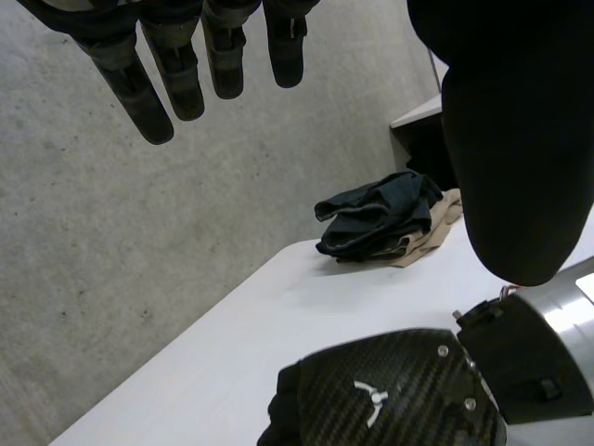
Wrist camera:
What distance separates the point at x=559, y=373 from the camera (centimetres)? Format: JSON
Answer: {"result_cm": 16.2}
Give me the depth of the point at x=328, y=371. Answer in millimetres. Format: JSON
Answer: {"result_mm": 191}
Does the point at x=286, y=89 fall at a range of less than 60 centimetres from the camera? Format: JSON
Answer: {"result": false}
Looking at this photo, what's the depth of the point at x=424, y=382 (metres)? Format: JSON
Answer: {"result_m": 0.175}
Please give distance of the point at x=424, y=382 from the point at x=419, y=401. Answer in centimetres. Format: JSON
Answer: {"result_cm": 1.0}
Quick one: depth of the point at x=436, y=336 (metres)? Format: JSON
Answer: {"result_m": 0.192}
